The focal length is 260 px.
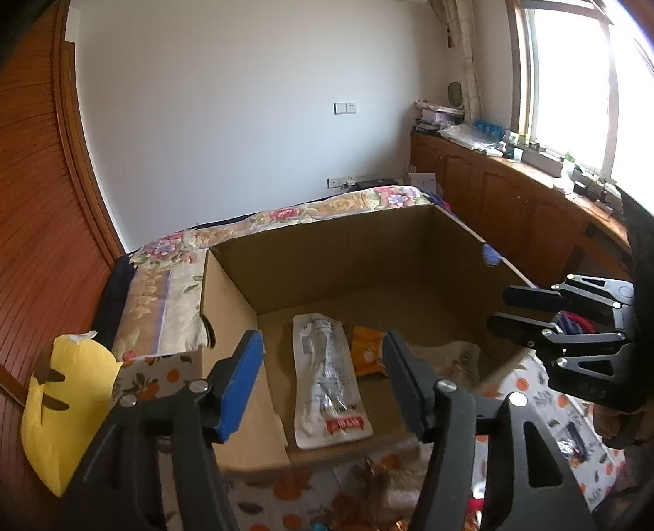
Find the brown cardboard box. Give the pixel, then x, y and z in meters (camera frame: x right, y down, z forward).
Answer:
(325, 260), at (-0.001, -0.006, 0.327)

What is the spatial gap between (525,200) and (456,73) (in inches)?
52.55

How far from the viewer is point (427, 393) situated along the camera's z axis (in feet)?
0.23

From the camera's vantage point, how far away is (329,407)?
23.2cm

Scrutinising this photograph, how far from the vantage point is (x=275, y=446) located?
185mm

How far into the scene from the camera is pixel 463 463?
4.1 cm

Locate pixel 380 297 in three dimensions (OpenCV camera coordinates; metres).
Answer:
(0.078, 0.046, 0.364)

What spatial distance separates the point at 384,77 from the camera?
5.055ft

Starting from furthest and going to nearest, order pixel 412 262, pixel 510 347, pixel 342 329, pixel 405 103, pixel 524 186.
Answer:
pixel 405 103 > pixel 524 186 > pixel 412 262 > pixel 342 329 > pixel 510 347

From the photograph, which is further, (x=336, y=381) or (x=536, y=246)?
(x=536, y=246)

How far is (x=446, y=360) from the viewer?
255 millimetres

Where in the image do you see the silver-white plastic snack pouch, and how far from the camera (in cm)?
[327, 377], 25.5 cm

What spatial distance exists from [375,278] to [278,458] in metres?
0.27

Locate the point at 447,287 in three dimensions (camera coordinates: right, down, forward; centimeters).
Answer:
(17.0, 3.1, 33.1)

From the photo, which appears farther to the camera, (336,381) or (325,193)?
(325,193)

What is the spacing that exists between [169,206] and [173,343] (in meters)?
1.47

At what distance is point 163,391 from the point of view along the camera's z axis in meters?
0.24

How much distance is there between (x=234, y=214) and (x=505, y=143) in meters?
2.06

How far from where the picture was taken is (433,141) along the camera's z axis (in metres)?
1.66
